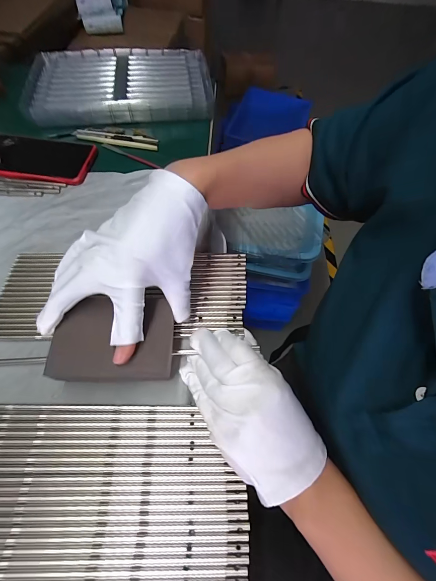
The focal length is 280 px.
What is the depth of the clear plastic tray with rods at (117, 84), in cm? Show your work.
Opposite edges: (20, 97), (212, 86)
True size ≈ 31.8 cm
Size in the image = √((212 − 20)² + (97 − 86)²) = 192 px
Depth = focal length × true size ÷ size in the image = 280 × 31.8 ÷ 192 = 46.4 cm
